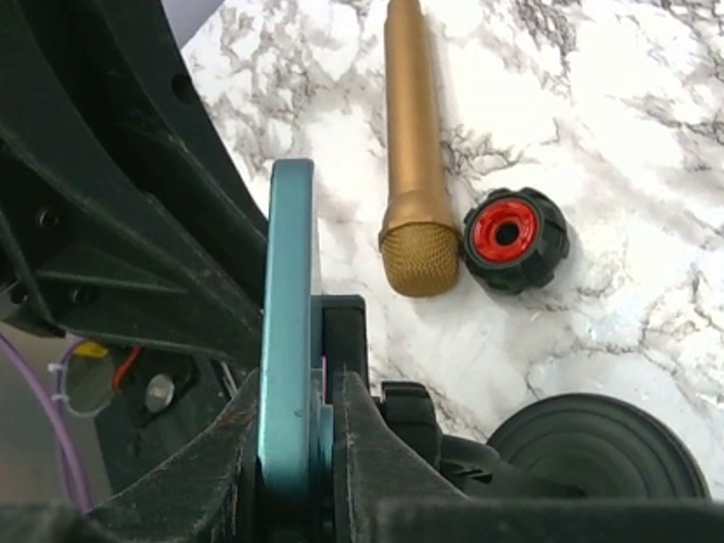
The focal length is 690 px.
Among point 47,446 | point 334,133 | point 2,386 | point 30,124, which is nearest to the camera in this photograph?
point 30,124

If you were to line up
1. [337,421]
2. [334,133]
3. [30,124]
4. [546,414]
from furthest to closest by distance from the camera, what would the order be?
[334,133], [546,414], [30,124], [337,421]

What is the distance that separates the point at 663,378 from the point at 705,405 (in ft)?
0.07

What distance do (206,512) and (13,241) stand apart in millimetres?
142

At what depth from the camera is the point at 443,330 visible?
40.9 cm

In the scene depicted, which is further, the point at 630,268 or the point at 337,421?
the point at 630,268

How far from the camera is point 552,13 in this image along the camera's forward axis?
17.74 inches

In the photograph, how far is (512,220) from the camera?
14.97 inches

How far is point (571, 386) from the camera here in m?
0.35

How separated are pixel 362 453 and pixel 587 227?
31.8 cm

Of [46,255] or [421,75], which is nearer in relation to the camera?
[46,255]

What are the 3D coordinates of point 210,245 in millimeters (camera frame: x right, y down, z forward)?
(-45, -8, 200)

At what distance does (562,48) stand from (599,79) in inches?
1.51

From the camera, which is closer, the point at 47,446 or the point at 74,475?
the point at 74,475

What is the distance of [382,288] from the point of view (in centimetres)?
44.5

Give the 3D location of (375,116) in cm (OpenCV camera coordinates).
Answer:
(1.0, -11.3, 50.6)

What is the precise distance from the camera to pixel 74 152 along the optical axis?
0.545ft

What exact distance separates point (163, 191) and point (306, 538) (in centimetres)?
12.6

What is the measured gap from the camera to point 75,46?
0.18 meters

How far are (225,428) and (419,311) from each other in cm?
32.3

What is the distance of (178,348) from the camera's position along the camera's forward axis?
20.4cm

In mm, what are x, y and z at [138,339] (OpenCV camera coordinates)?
(-68, 21, 206)

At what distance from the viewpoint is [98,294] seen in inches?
8.20
